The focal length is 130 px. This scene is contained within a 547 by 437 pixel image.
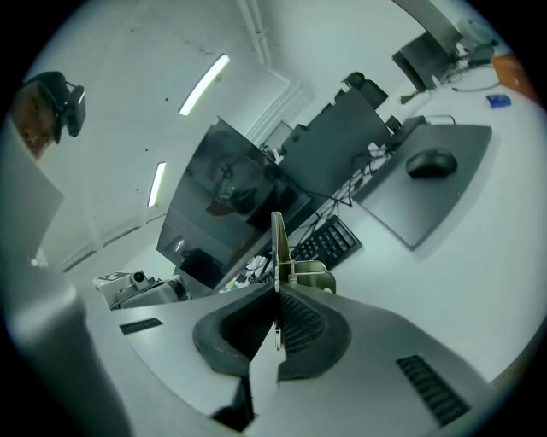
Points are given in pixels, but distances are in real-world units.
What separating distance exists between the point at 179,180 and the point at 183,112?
97.10 inches

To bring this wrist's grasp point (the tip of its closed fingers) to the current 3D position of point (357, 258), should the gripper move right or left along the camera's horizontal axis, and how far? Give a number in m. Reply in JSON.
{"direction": "right", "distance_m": 0.182}

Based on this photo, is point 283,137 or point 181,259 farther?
point 283,137

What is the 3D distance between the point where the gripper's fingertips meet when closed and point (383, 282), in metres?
0.20

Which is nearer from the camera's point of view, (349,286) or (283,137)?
(349,286)

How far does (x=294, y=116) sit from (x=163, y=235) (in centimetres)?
371.8

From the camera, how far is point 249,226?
1.329 ft

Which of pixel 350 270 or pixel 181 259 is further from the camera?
pixel 181 259

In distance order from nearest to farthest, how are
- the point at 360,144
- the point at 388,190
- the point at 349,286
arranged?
1. the point at 349,286
2. the point at 388,190
3. the point at 360,144

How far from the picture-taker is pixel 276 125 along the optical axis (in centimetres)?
302.8

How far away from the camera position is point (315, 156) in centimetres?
42.1

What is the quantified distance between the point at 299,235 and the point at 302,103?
369.7 cm

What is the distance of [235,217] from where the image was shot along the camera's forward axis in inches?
15.51

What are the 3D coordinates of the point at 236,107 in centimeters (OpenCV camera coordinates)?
(-95.9, -271.4, 254.2)

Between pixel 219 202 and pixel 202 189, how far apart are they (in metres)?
0.07

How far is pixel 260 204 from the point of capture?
37.5cm

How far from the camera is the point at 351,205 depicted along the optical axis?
361 millimetres

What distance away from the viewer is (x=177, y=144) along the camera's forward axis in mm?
2386

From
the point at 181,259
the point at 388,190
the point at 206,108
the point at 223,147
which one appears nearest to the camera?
the point at 388,190

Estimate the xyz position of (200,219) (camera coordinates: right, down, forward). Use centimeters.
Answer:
(-25.4, 0.8, 40.2)

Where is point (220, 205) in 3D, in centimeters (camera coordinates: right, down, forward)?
(-17.0, -3.8, 37.9)

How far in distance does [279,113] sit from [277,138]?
26.90 inches

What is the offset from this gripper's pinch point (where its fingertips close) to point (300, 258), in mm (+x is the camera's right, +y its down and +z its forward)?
(81, 66, 257)

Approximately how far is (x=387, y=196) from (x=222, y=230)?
18.97 inches

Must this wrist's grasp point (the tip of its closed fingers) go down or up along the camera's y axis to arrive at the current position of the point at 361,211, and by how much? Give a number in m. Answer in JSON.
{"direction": "up", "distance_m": 0.070}

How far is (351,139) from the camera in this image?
14.92 inches

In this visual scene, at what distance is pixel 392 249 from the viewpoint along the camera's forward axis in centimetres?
18.3
